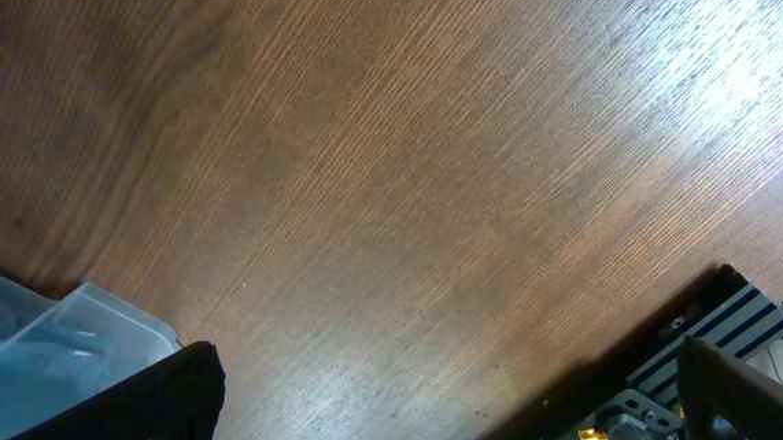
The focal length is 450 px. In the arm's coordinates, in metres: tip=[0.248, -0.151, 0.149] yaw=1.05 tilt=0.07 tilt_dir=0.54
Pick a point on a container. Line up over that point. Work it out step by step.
Container: pixel (69, 329)
Going straight down, the gripper lands at: (418, 134)
Error right in the picture: about -0.222 m
Error up in the picture: about -0.122 m
Picture right, in the arm's axes = (cos(yaw), sin(yaw)) = (cos(1.05), sin(1.05)) = (0.498, 0.867)
Picture up, in the arm's axes = (-sin(yaw), cos(yaw)) = (-0.867, 0.498)
Move = error right * picture right + error up * picture up = -0.222 * (0.498, 0.867) + (-0.122) * (-0.867, 0.498) = (-0.005, -0.253) m
New position = tip + move = (0.248, -0.151) + (-0.005, -0.253) = (0.243, -0.404) m
Distance to move = sqrt((-0.005)^2 + (-0.253)^2) = 0.253 m
Lined up before the move (within 0.02 m)? 0.253 >= 0.02, so no
